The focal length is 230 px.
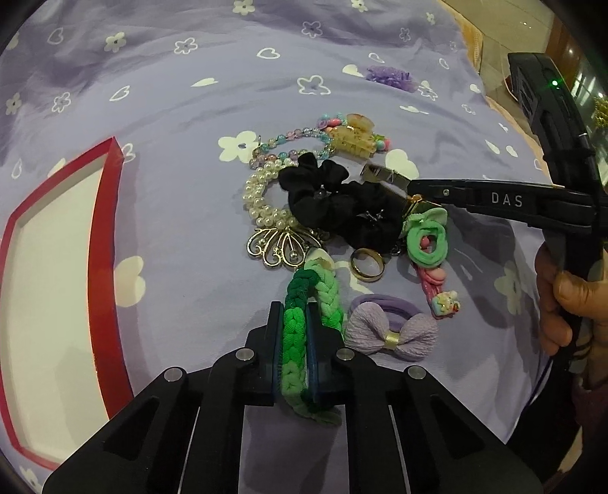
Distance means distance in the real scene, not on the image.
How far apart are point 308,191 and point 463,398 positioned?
154 millimetres

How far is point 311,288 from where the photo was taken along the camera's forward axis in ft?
0.394

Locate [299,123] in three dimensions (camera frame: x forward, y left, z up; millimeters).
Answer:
(207, -6, 124)

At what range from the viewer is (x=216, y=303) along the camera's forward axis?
0.126 m

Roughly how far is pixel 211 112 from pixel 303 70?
0.166 m

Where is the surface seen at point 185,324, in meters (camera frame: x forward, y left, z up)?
(0.118, 0.061, -0.042)

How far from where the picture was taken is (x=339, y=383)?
0.069m

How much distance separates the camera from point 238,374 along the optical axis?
6.9cm

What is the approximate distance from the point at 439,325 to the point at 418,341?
3.0 cm

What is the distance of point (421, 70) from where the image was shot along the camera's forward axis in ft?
1.236

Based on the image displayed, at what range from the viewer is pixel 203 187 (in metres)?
0.168

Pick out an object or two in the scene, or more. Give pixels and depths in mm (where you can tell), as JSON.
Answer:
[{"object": "green hair tie", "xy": [428, 243]}, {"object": "green braided band", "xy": [315, 289]}, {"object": "pearl bracelet", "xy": [262, 201]}, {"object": "black scrunchie", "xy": [342, 205], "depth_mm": 128}, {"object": "gold ring", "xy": [367, 264]}, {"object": "purple bow tie", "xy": [391, 331]}]

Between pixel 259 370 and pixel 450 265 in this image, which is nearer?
pixel 259 370

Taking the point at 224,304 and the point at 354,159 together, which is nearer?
the point at 224,304

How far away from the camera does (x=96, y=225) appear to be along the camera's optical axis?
0.119 m

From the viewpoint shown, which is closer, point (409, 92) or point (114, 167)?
point (114, 167)

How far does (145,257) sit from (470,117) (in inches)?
25.60

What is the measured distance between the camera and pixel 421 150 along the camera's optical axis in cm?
20.6
